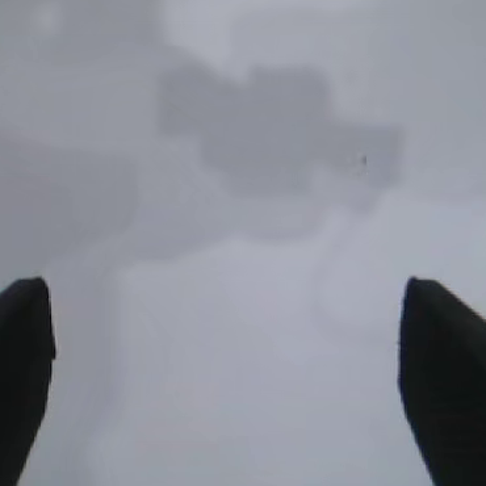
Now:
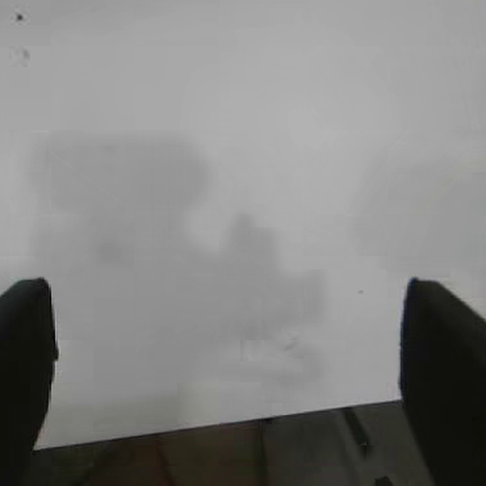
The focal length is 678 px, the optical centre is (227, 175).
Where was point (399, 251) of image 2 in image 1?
out of view
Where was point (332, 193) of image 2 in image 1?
out of view
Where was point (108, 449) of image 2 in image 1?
out of view
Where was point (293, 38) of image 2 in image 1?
[268, 372]
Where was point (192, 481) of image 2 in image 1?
out of view
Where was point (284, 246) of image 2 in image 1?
out of view
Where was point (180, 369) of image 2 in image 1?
out of view
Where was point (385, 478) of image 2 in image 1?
out of view
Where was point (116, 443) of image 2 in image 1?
out of view
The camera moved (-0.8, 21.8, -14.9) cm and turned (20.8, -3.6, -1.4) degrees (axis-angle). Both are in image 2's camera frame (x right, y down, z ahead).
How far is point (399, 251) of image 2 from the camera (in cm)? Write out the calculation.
Same point in image 1: out of view, so can't triangulate
Estimated depth ≈ 34.4 cm
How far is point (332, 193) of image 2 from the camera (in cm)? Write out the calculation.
Same point in image 1: out of view, so can't triangulate
Estimated depth ≈ 34.4 cm
